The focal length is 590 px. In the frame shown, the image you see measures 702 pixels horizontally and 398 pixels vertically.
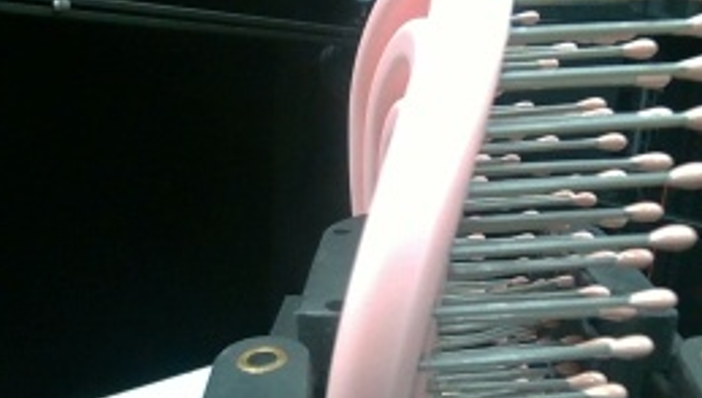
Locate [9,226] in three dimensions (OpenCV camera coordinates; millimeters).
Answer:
(-562, 46, 1030)

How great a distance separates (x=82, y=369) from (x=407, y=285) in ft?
4.103

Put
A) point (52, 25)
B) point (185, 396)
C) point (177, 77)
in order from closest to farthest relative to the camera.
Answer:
1. point (185, 396)
2. point (52, 25)
3. point (177, 77)

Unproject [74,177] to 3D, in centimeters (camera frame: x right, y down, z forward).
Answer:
(-47.8, -3.6, 107.7)

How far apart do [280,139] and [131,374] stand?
1.882 feet

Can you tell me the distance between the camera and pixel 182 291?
1245 millimetres

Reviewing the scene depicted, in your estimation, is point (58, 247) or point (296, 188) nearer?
point (58, 247)

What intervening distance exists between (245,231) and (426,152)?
127.0 cm

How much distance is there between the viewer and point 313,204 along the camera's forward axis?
139.9cm

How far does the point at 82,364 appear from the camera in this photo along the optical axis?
1154 millimetres

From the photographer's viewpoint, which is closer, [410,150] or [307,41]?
[410,150]

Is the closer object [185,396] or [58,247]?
[185,396]

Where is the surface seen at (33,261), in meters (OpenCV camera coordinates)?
(-0.543, 0.109, 1.064)

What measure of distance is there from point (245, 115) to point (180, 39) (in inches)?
7.67

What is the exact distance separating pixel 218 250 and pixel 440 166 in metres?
1.252

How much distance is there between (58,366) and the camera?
1.127 metres

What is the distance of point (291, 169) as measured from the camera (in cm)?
134.6

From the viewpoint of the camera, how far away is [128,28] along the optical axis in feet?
3.533

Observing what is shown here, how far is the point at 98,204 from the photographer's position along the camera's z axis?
111.1 centimetres

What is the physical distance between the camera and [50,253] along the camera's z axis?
3.536 ft

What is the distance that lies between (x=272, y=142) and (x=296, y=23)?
0.834 feet

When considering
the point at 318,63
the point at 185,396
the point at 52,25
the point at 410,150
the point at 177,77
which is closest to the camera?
the point at 410,150

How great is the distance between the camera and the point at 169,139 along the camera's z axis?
116.7 centimetres
